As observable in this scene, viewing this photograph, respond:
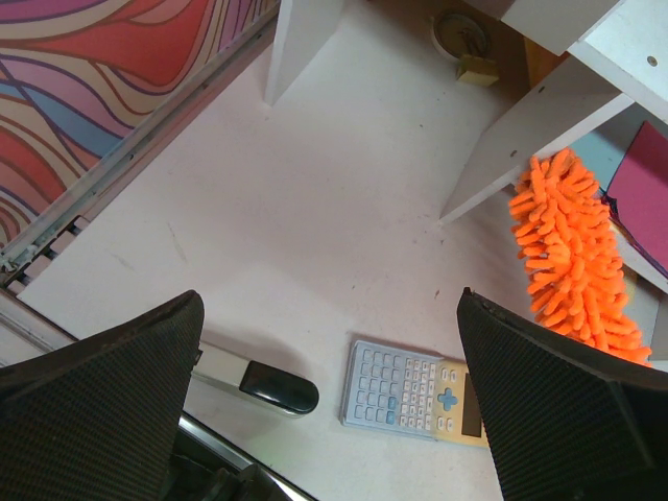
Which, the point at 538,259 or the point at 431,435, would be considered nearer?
the point at 538,259

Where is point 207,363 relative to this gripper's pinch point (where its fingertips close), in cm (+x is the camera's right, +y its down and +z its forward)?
(-10.2, 7.5, 18.3)

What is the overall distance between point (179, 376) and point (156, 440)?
2.0 cm

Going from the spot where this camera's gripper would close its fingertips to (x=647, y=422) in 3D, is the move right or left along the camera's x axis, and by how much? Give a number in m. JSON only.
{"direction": "right", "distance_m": 0.047}

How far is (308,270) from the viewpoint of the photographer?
1.388 feet

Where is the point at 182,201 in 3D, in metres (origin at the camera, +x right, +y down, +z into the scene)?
(-0.153, -0.048, 0.410)

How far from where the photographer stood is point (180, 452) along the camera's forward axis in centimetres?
33.7

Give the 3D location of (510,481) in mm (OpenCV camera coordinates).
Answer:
(45, 59, 104)

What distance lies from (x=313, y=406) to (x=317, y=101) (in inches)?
13.40

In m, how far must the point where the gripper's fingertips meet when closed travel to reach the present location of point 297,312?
0.26

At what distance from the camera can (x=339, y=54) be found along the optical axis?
51.7 centimetres

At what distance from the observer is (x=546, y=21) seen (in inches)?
9.01

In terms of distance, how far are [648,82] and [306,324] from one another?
32.6 cm

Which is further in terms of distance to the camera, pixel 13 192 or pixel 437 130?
pixel 437 130

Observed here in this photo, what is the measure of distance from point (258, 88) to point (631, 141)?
407 millimetres

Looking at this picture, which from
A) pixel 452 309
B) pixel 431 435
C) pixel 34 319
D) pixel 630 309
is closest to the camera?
pixel 34 319

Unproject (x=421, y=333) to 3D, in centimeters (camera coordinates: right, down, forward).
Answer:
(9.2, 8.9, 43.6)

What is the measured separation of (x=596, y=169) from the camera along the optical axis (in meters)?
0.39

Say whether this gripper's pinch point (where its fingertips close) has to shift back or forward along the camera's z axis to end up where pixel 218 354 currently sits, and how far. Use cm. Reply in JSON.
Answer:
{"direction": "forward", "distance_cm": 18.7}

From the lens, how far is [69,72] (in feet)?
1.11

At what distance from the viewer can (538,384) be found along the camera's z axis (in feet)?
0.29

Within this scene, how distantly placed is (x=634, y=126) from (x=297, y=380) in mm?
431

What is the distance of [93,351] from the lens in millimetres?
89

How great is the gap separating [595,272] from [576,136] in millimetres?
114

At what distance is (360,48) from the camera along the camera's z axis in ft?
1.74

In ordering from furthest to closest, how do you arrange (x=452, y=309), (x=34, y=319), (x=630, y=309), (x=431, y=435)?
1. (x=630, y=309)
2. (x=452, y=309)
3. (x=431, y=435)
4. (x=34, y=319)

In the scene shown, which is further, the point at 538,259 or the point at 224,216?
the point at 224,216
